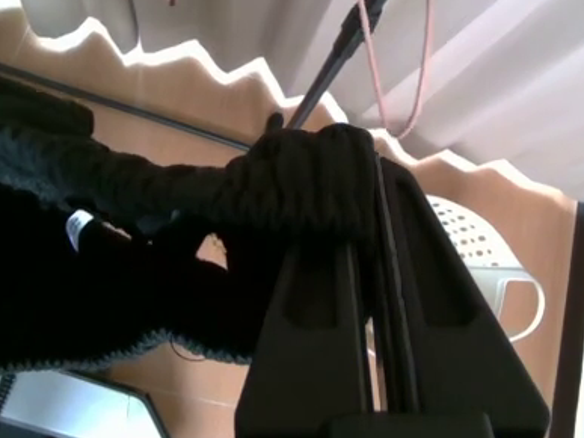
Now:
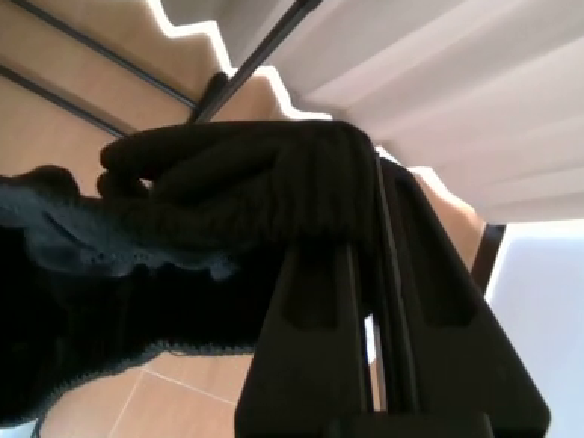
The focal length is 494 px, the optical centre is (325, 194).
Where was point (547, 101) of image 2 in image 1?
out of view
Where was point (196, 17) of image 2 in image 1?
[244, 58]
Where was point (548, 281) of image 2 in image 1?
out of view
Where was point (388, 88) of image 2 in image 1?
[443, 92]
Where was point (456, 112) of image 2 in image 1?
[520, 102]
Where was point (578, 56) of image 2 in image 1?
out of view
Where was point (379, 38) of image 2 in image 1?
[423, 48]
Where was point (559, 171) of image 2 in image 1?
out of view
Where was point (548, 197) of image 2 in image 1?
out of view
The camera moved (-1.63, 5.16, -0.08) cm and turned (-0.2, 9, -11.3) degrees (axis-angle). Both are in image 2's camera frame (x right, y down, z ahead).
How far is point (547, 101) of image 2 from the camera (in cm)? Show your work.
Match in image 1: out of view, so can't triangulate
Depth ≈ 97.0 cm
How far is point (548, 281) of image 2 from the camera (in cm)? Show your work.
Match in image 1: out of view, so can't triangulate
Depth ≈ 138.9 cm
